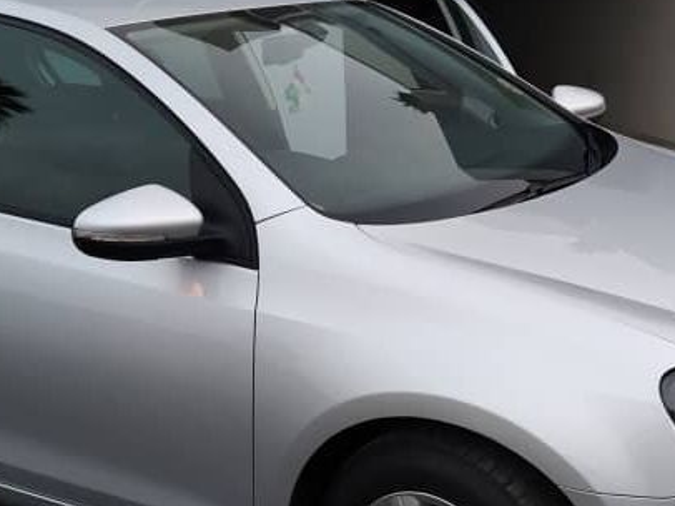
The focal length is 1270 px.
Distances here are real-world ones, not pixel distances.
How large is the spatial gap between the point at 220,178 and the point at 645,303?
982 millimetres

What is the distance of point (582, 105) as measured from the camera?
3976 mm

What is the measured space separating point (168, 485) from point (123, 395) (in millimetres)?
232

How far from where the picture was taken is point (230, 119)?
9.79 ft

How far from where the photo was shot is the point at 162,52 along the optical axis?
312 centimetres

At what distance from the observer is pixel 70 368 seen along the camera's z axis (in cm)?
297

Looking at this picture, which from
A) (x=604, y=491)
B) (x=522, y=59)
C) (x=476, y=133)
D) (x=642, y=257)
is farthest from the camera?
(x=522, y=59)

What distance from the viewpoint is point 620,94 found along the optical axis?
10.2m

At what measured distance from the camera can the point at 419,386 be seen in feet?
8.13

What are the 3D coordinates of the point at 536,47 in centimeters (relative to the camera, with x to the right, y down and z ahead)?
(199, -206, 1270)

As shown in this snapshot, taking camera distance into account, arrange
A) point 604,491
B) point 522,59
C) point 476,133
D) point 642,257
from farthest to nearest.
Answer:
point 522,59
point 476,133
point 642,257
point 604,491

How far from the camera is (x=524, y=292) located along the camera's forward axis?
255 centimetres

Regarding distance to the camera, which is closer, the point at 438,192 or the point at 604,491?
the point at 604,491

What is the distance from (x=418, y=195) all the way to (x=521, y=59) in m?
10.6

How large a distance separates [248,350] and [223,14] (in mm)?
1129

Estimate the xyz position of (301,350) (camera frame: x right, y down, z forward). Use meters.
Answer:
(-0.07, 0.20, 2.65)

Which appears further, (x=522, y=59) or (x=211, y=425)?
(x=522, y=59)

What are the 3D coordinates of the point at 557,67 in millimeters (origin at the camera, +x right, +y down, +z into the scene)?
(2088, -1757, 11984)

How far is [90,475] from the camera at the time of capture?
3045 mm

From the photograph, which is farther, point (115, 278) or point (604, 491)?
point (115, 278)

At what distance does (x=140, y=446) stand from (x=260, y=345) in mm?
446

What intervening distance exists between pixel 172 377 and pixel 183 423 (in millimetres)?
109

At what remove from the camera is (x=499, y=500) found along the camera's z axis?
243 cm
